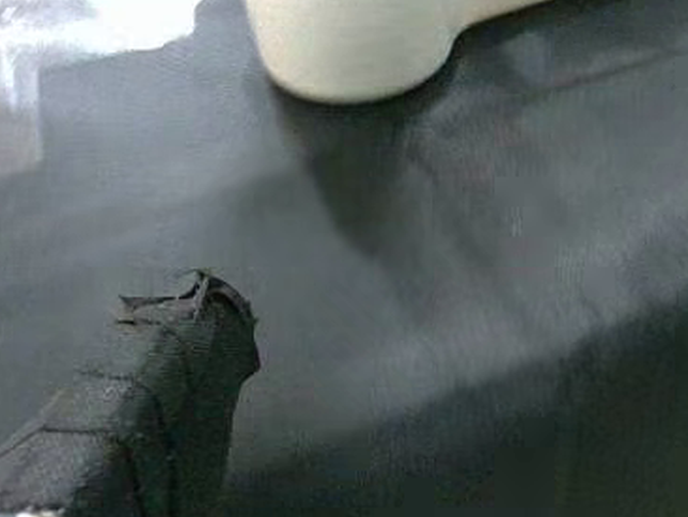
From this vantage point, how far off is the spot at pixel <384, 232>, in cm? Answer: 19.1 centimeters
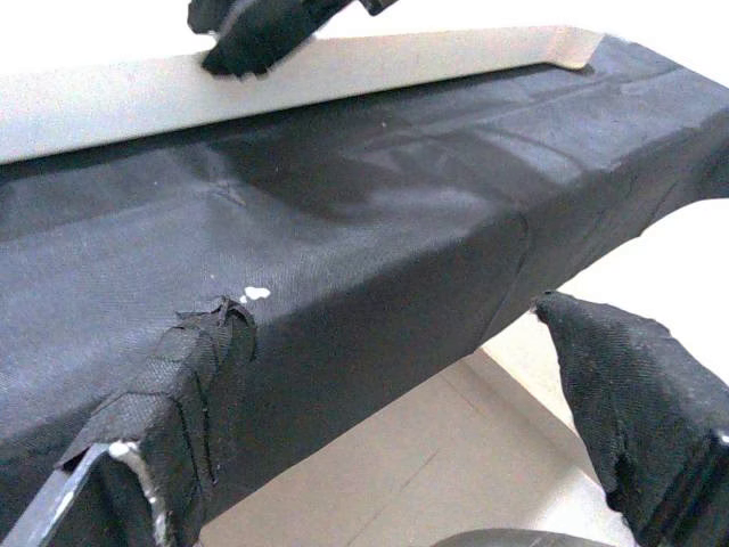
From this vantage point, how far off is the spot at pixel <81, 156>, in cm? Answer: 19.6 centimeters
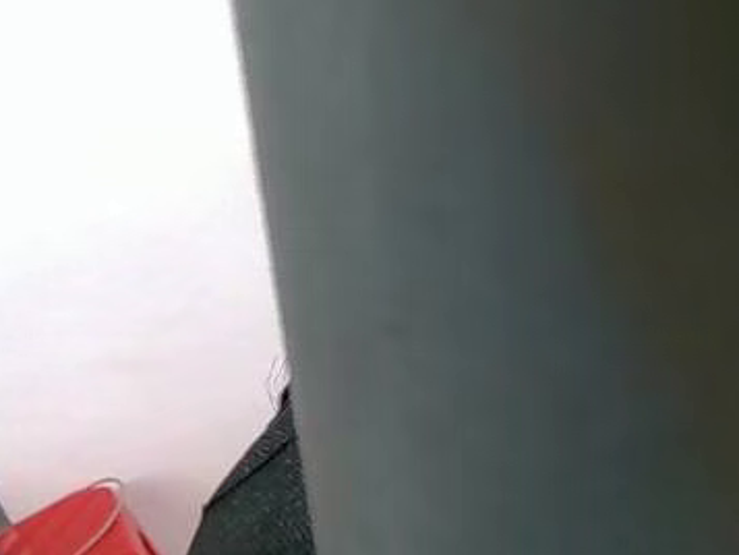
From this vantage point, how far off is the spot at pixel <684, 299>, in cm? Answer: 4.4 centimeters
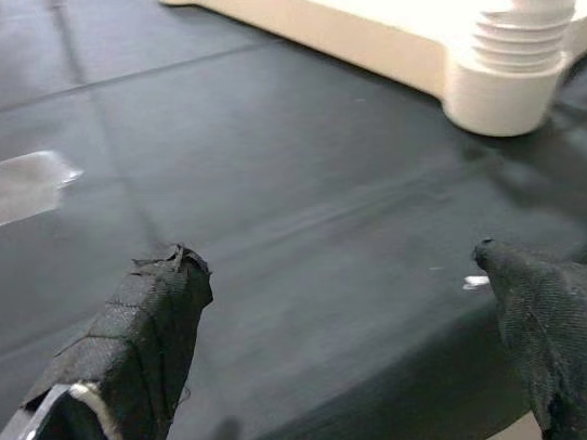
From this vantage point, how far off is the spot at pixel <93, 383>, in cm? Answer: 6.2 centimeters
